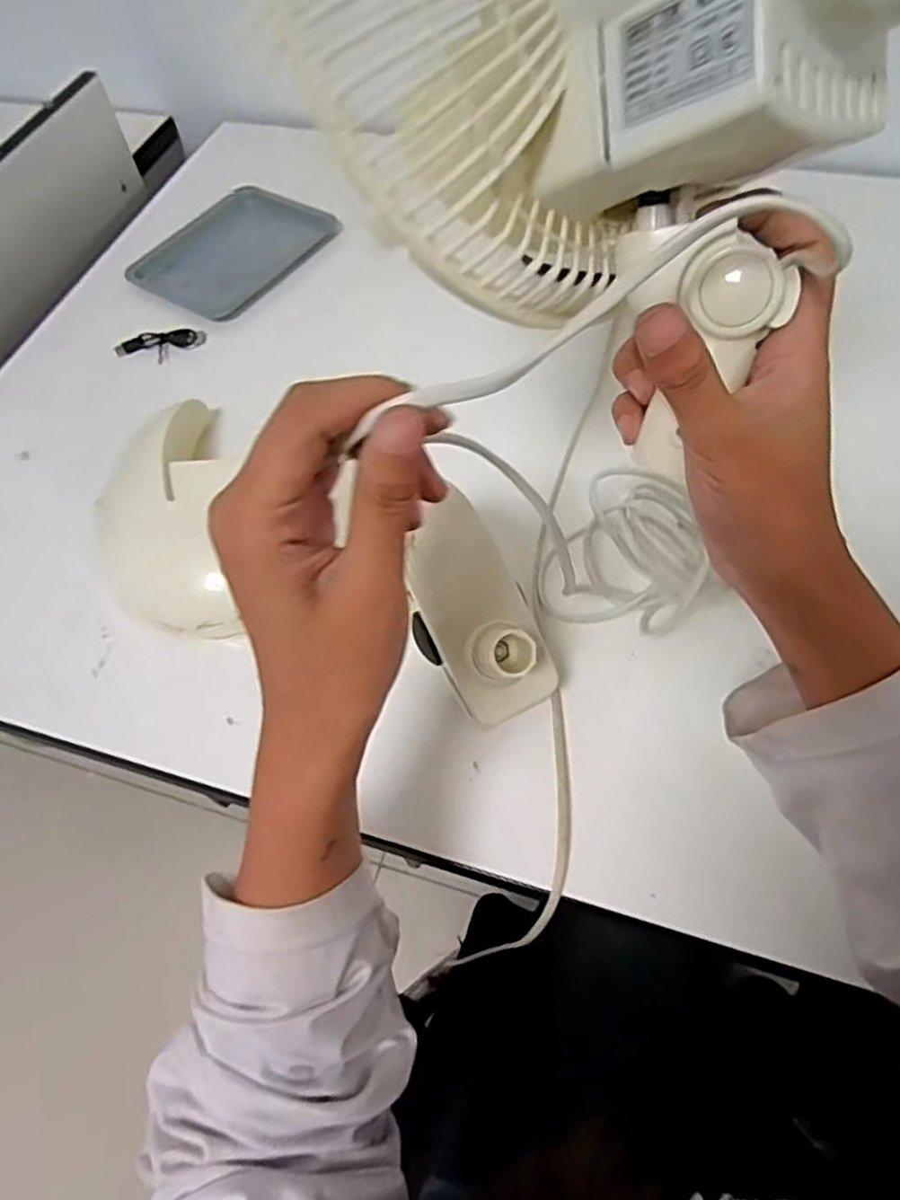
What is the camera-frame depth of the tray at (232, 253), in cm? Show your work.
Opposite edges: (125, 276), (340, 226)
Actual size across the view ≈ 20.4 cm
Apparent size = √((340 - 125)² + (276 - 226)²) = 221 px
Focal length ≈ 710 px
Distance from the camera = focal length · actual size / apparent size = 710 · 20.4 / 221 = 65.5 cm
